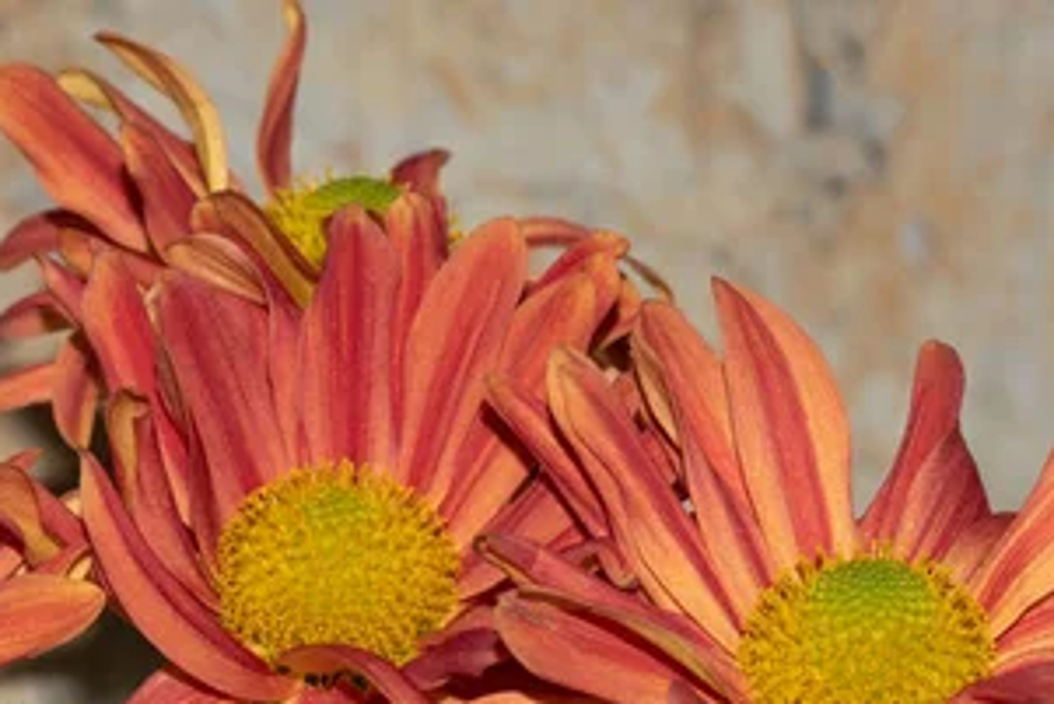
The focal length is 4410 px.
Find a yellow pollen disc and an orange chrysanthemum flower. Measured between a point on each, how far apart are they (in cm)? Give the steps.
Yellow pollen disc: pixel (863, 649), depth ≈ 34.2 cm
Orange chrysanthemum flower: pixel (880, 642), depth ≈ 34.2 cm
Difference in the image plane ≈ 0.2 cm
Depth difference = 34.2 - 34.2 = 0.0 cm
Straight-line distance = sqrt(difference in the image plane^2 + depth difference^2) = sqrt(0.2^2 + 0.0^2) = 0.2 cm
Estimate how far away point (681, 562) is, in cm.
34.8
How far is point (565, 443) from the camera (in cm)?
34.8
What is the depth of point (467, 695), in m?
0.349
